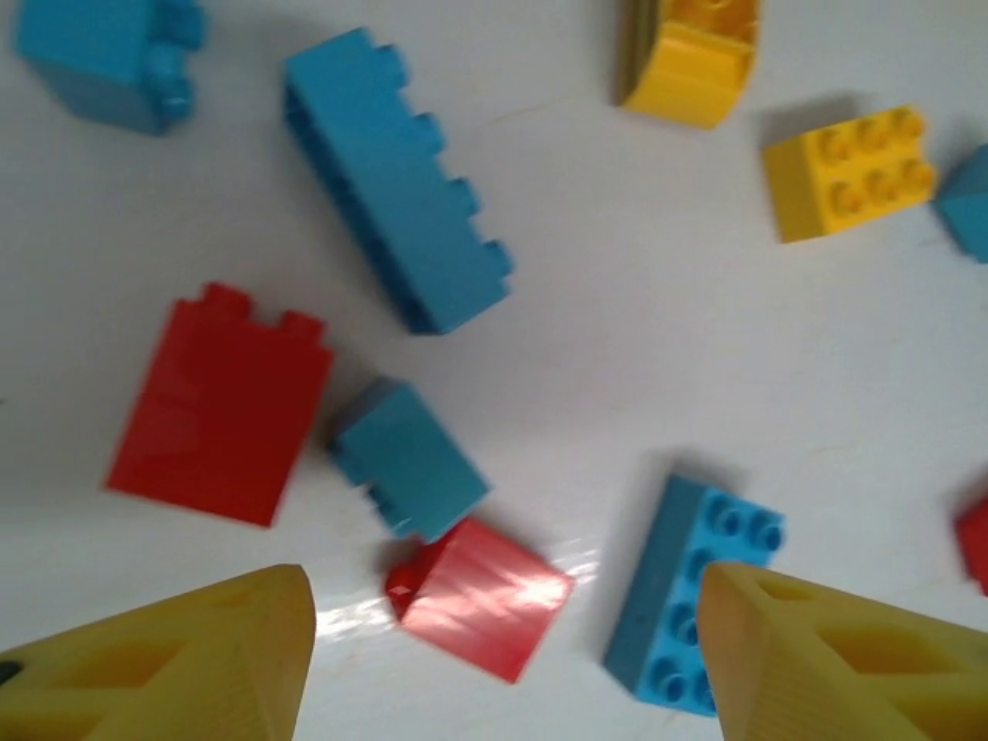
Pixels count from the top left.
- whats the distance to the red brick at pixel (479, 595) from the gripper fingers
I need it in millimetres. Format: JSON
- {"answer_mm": 65}
